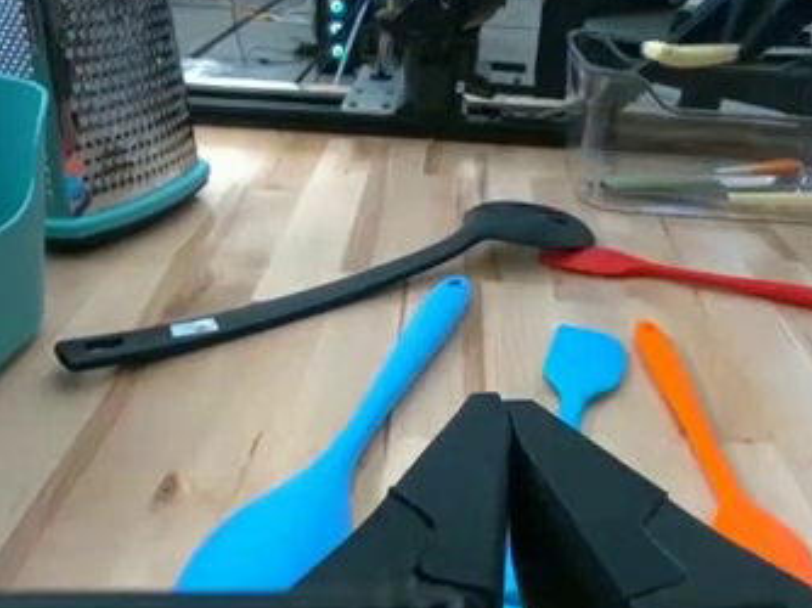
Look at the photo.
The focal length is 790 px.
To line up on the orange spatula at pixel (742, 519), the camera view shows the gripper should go down.
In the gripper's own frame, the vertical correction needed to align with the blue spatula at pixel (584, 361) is 11 centimeters down.
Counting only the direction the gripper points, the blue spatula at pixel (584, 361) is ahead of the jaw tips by 27 centimeters.
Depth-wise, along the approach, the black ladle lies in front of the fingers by 40 centimeters.
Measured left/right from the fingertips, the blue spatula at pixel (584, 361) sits 7 centimeters right.
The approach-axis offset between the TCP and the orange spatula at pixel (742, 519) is 16 centimeters.
